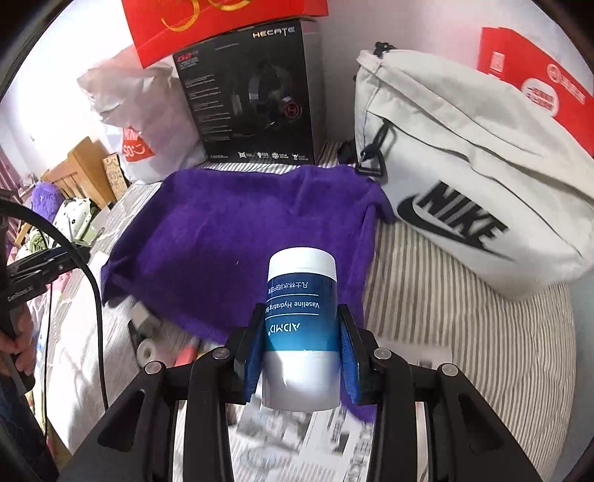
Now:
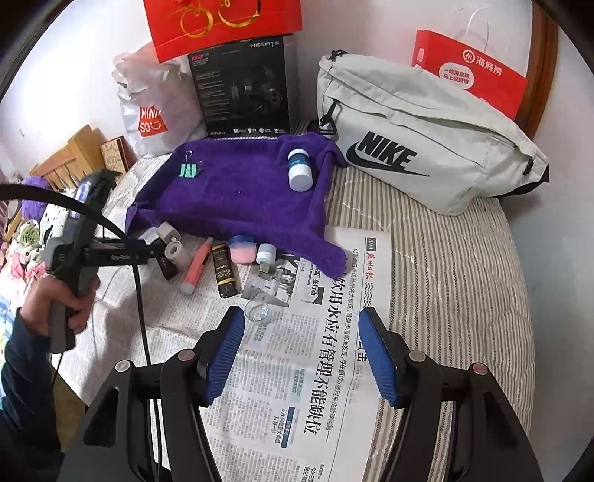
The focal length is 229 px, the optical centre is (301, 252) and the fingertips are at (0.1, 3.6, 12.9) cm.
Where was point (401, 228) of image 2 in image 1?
[466, 326]
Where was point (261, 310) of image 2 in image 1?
[263, 453]
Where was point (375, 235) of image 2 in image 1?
[432, 353]
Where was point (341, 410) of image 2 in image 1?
out of view
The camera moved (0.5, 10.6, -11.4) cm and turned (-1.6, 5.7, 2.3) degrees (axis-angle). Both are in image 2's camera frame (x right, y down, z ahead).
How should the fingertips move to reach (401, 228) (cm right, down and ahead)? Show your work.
Match in image 1: (466, 326)
Lens distortion: too large to triangulate
Estimated depth ≈ 31.1 cm
Right of the camera ≈ 14.6 cm
Down from the camera ≈ -3.5 cm
From the fingertips = (right, down, depth) − fingertips = (14.6, -3.5, 31.1) − (0.1, 3.6, 12.9) = (14.5, -7.1, 18.2) cm
Between the fingers? no
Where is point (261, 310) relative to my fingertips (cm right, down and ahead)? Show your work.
Match in image 1: (263, 453)
Lens distortion: too large to triangulate
Estimated depth ≈ 25.6 cm
Right of the camera ≈ -4.6 cm
Down from the camera ≈ 6.7 cm
From the fingertips = (right, down, depth) − fingertips = (-4.6, 6.7, 25.6) − (0.1, 3.6, 12.9) = (-4.7, 3.1, 12.7) cm
Between the fingers? no
